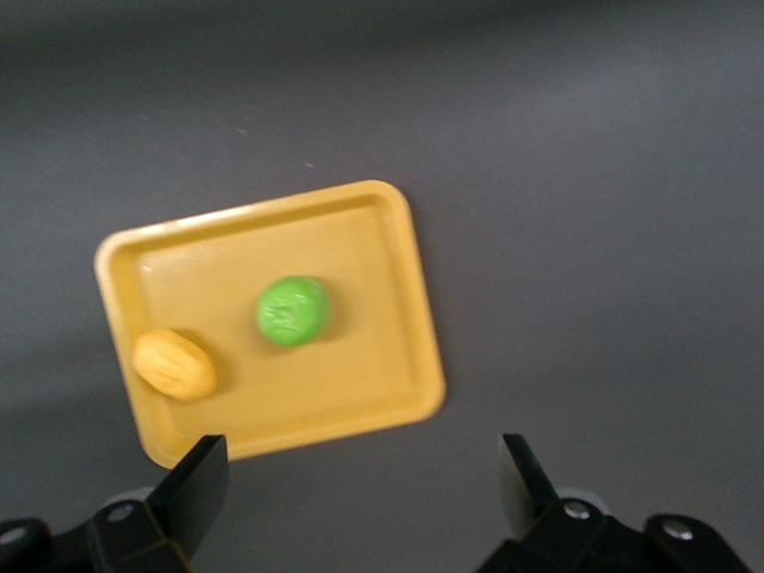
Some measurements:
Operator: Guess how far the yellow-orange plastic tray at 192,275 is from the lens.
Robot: 0.510 m
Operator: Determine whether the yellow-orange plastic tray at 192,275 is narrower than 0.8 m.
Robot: yes
